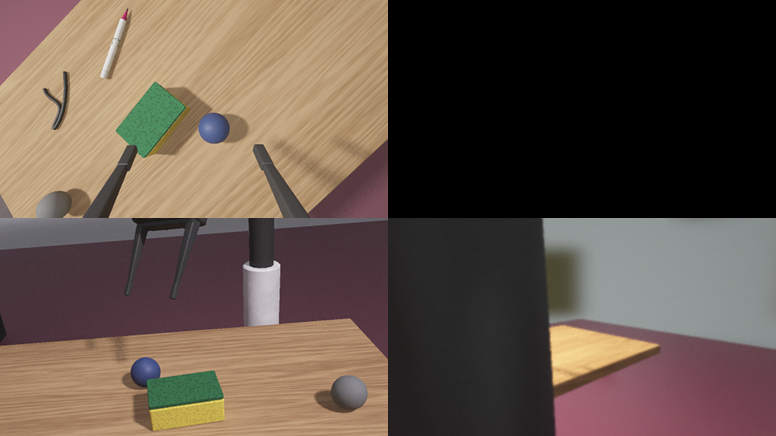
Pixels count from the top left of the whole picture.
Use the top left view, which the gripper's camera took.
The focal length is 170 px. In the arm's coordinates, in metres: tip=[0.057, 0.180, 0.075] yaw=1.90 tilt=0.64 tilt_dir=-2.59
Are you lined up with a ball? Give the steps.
Ball: pixel (214, 128)
Where the gripper would land if it went straight down: (207, 139)
Error right in the picture ≈ 0.010 m
Error up in the picture ≈ 0.014 m
Picture right, in the arm's axes = (cos(yaw), sin(yaw)) = (cos(1.90), sin(1.90)) = (-0.323, 0.946)
Picture up, in the arm's axes = (-sin(yaw), cos(yaw)) = (-0.946, -0.323)
Move = error right × picture right + error up × picture up = 0.010 × (-0.323, 0.946) + 0.014 × (-0.946, -0.323) = (-0.016, 0.005) m
Goal = tip + move = (0.057, 0.180) + (-0.016, 0.005) = (0.041, 0.185) m
Distance to move = √((-0.016)² + 0.005²) = 0.017 m
Lined up (within 0.02 m)? 0.017 < 0.02, so yes
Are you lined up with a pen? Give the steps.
Pen: pixel (114, 46)
Where the gripper would land if it went straight down: (207, 139)
Error right in the picture ≈ -0.159 m
Error up in the picture ≈ 0.155 m
Picture right, in the arm's axes = (cos(yaw), sin(yaw)) = (cos(1.90), sin(1.90)) = (-0.323, 0.946)
Picture up, in the arm's axes = (-sin(yaw), cos(yaw)) = (-0.946, -0.323)
Move = error right × picture right + error up × picture up = -0.159 × (-0.323, 0.946) + 0.155 × (-0.946, -0.323) = (-0.095, -0.200) m
Goal = tip + move = (0.057, 0.180) + (-0.095, -0.200) = (-0.038, -0.020) m
Distance to move = √((-0.095)² + (-0.200)²) = 0.221 m
Lined up (within 0.02 m)? 0.221 ≥ 0.02, so no
